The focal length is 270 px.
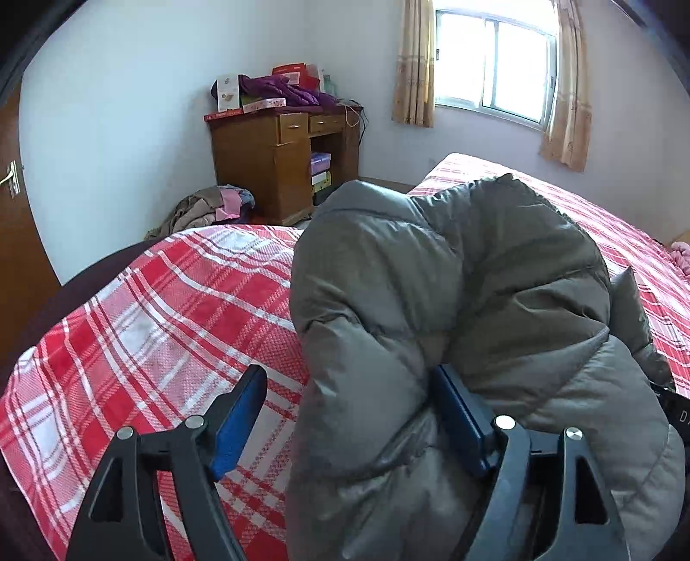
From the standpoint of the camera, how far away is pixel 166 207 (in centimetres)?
127.1

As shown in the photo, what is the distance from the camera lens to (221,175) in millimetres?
1511

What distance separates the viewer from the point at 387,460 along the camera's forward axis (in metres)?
0.08

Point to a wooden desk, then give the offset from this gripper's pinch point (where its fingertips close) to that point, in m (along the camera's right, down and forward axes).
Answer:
[276,159], offset (-0.391, -0.781, 1.152)

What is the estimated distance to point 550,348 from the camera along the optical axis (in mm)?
82

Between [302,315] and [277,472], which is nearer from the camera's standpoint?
[302,315]

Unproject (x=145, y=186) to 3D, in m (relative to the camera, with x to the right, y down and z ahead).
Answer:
(-1.144, -0.622, 1.081)

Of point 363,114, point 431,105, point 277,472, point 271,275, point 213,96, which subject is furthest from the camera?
point 363,114

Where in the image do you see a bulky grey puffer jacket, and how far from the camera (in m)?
[495, 310], 0.101 m

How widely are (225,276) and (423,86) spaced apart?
216.3 centimetres

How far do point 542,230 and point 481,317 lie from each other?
6.2 cm

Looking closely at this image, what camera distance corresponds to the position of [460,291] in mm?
110

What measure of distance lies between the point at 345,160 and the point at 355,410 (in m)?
2.19

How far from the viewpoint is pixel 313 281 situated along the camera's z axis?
0.331ft

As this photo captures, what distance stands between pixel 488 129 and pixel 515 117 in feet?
0.90

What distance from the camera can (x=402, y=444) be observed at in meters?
0.08

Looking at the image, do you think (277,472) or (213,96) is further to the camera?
(213,96)

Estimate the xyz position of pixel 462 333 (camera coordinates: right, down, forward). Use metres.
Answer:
(0.049, 0.016, 0.104)

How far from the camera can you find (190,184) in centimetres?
136.6

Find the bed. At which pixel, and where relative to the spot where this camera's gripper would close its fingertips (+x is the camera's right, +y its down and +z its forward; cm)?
[173, 323], offset (-16.6, -0.9, 8.1)
